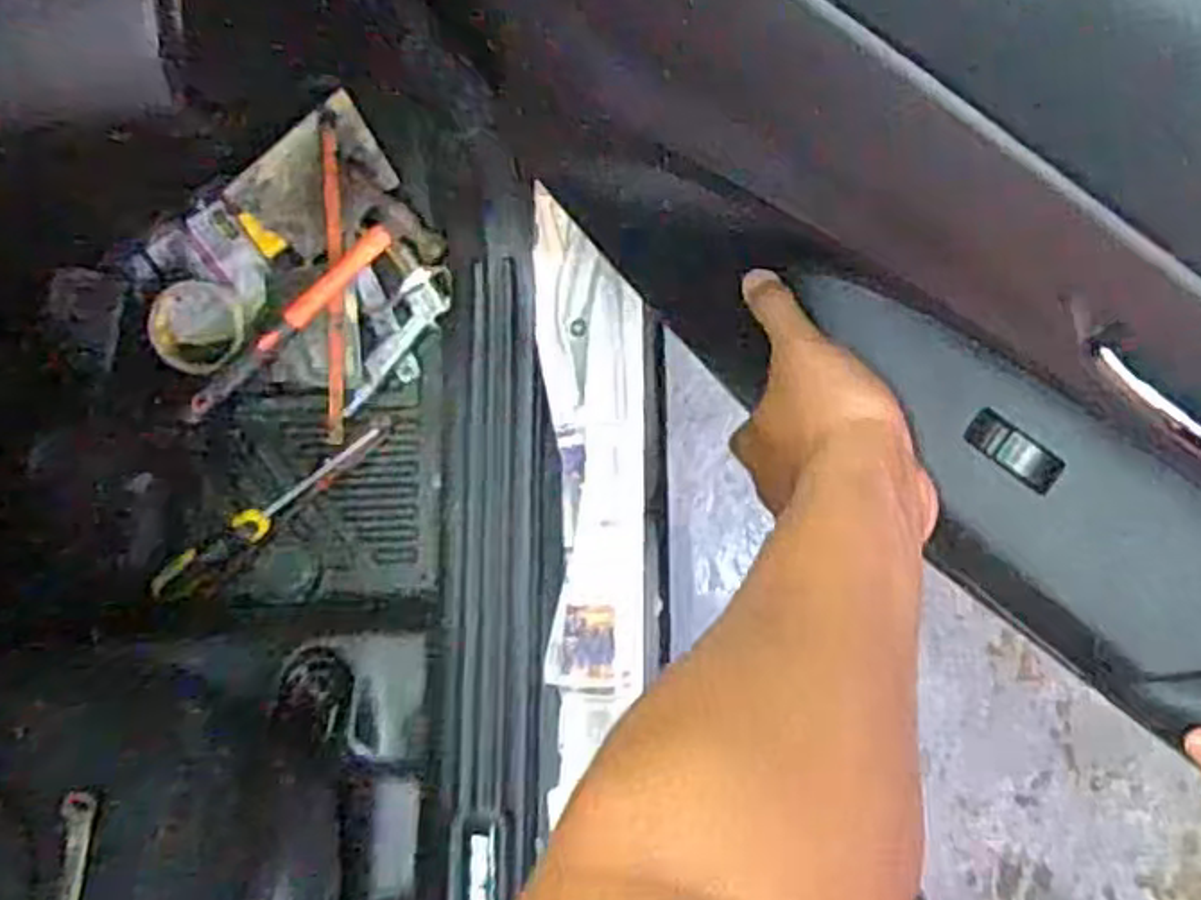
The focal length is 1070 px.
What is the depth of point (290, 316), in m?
0.976
